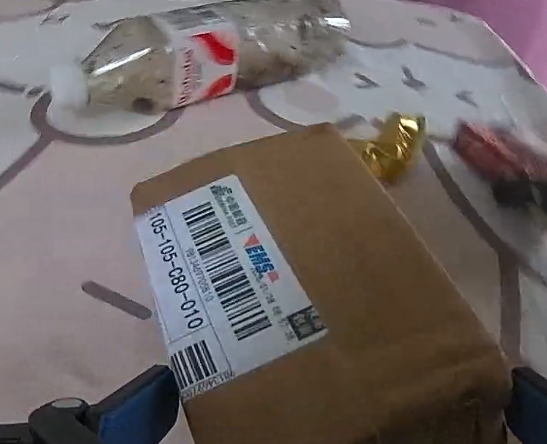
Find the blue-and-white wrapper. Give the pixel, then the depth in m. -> I don't see any blue-and-white wrapper in this image.
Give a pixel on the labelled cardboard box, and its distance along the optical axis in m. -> [313, 320], 0.13 m
